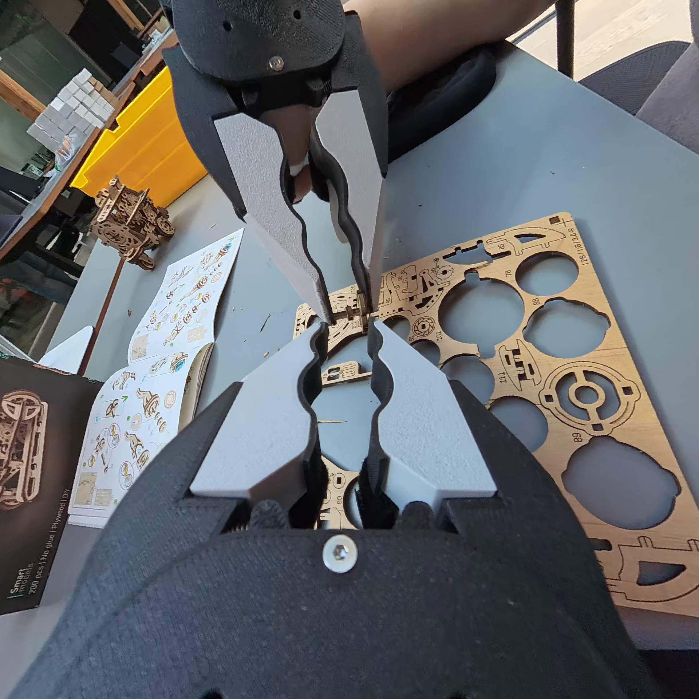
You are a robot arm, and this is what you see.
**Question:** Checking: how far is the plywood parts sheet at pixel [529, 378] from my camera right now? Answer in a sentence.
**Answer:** The range from the camera to the plywood parts sheet at pixel [529, 378] is 5.2 inches.

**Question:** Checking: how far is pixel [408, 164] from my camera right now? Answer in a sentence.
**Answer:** The range from the camera to pixel [408, 164] is 9.7 inches.

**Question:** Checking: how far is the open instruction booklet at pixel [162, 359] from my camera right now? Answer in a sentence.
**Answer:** The range from the camera to the open instruction booklet at pixel [162, 359] is 11.2 inches.

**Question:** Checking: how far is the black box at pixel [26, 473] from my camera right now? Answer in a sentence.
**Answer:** The range from the camera to the black box at pixel [26, 473] is 10.0 inches.

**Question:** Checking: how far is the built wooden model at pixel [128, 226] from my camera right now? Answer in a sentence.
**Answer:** The range from the camera to the built wooden model at pixel [128, 226] is 15.4 inches.

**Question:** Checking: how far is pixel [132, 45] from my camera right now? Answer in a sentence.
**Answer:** The range from the camera to pixel [132, 45] is 179.9 inches.

